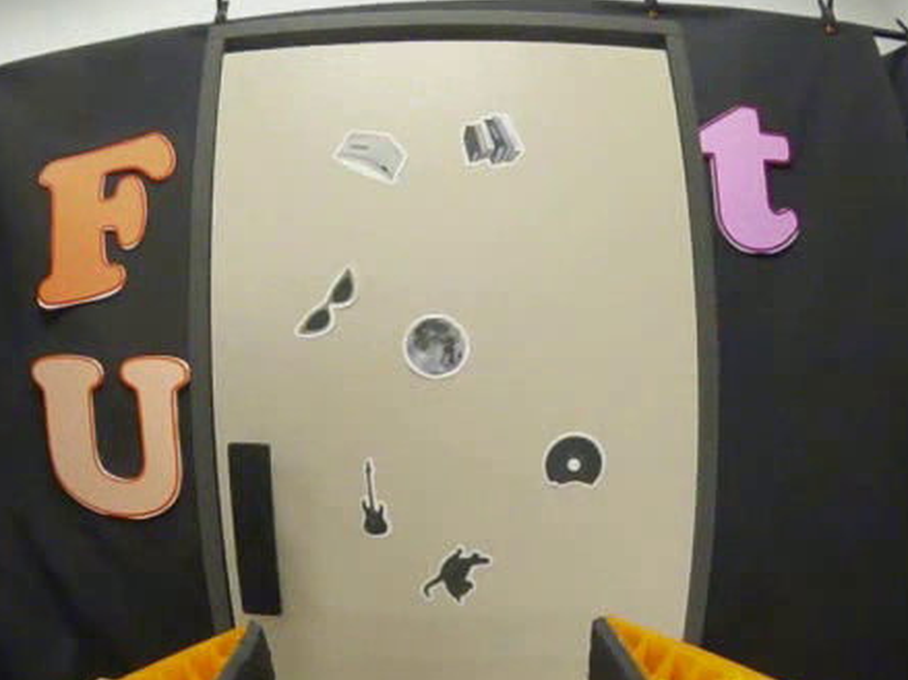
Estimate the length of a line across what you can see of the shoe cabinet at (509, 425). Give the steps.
True size ≈ 33.2 cm
Opposite edges: (211, 430), (715, 423)
Size in the image = √((715 − 211)² + (430 − 423)²) = 504 px
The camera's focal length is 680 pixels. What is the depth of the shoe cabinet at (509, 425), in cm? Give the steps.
Depth = focal length × true size / size in the image = 680 × 33.2 / 504 = 44.8 cm
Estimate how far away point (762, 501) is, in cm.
95.2
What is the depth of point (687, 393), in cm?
42.0
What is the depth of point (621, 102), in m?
0.422
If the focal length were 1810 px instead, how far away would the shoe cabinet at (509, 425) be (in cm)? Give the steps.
Depth = focal length × true size / size in the image = 1810 × 33.2 / 504 = 119.2 cm
